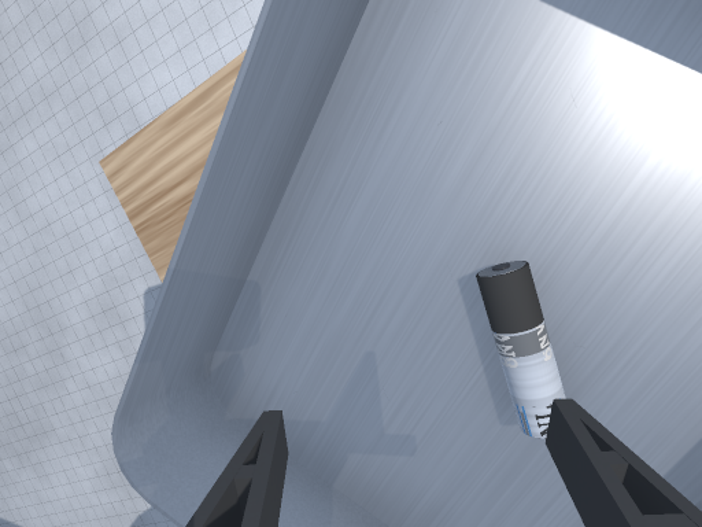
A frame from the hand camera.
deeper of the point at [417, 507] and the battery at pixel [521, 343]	the point at [417, 507]
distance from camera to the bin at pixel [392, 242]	20.5 centimeters
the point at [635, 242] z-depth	17.4 centimeters
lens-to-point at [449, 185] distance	19.2 centimeters
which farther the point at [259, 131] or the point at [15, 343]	the point at [15, 343]
